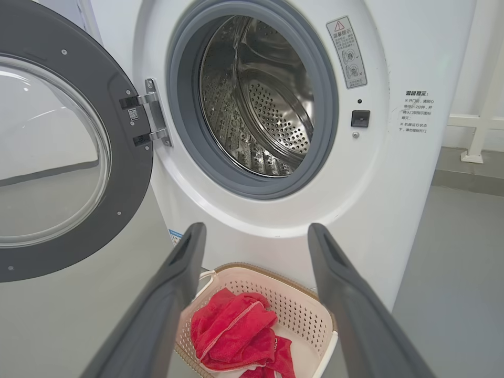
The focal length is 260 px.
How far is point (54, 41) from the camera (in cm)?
36.7
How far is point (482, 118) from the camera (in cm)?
82.4
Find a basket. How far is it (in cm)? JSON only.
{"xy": [305, 326], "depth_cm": 49.7}
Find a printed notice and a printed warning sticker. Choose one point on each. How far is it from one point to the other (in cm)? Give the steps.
Printed notice: pixel (417, 105), depth ≈ 27.2 cm
Printed warning sticker: pixel (340, 29), depth ≈ 28.9 cm
Offset across the image ≈ 12.0 cm
Depth offset = 28.9 − 27.2 = 1.7 cm
Total distance = √(offset across the image² + depth offset²) = √(12.0² + 1.7²) = 12.1 cm
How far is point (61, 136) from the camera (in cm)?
39.0
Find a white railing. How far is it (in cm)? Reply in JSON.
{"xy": [482, 122], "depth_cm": 82.8}
